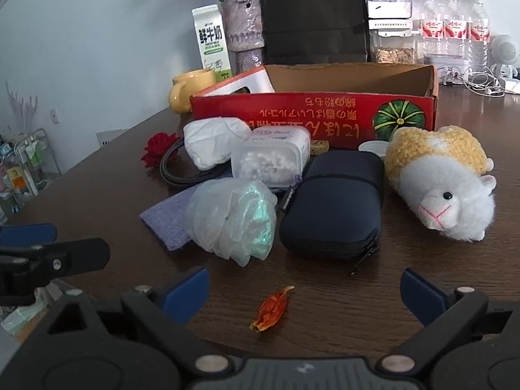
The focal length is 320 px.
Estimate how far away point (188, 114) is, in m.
0.62
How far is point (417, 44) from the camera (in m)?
0.65
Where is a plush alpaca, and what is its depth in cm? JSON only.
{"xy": [442, 183], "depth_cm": 21.2}
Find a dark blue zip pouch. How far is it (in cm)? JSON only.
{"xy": [336, 204], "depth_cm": 23.1}
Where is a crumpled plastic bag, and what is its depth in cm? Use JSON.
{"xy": [233, 217], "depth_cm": 19.9}
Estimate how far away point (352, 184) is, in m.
0.25
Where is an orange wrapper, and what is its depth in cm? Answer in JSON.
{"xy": [272, 308], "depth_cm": 18.2}
